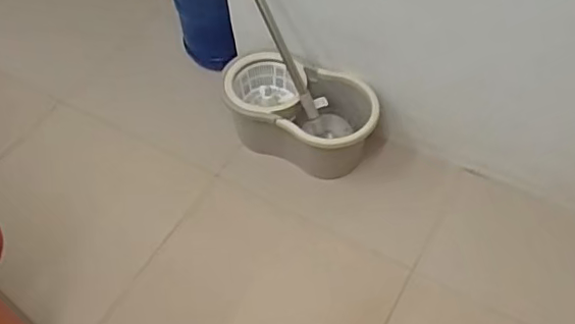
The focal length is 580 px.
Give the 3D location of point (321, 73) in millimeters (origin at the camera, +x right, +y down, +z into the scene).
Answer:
(95, -244, 1600)

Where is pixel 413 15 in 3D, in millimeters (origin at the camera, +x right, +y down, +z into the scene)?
(331, -385, 1520)

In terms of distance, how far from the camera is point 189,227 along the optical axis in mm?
1674

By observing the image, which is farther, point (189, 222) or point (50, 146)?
point (50, 146)

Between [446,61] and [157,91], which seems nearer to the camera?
[446,61]

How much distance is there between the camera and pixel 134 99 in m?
1.857

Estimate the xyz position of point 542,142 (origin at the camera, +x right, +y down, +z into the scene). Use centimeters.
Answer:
(70.7, -5.5, 159.9)

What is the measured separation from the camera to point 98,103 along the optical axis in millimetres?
1827

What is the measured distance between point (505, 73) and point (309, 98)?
0.536 meters

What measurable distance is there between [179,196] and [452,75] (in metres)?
0.858

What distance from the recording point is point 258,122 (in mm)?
1569

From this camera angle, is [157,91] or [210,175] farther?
[157,91]

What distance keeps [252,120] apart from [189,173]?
0.274m

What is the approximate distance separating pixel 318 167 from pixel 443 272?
0.431m

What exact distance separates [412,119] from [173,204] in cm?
75.3

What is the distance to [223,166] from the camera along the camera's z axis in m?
1.679

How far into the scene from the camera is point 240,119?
5.264 ft

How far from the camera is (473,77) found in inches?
63.39

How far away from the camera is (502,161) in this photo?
1.655m

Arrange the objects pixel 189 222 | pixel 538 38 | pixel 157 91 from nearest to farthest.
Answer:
pixel 538 38, pixel 189 222, pixel 157 91

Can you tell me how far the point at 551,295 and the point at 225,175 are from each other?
3.003ft

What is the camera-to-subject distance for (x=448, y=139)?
170.6 centimetres

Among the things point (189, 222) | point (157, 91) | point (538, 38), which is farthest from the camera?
point (157, 91)
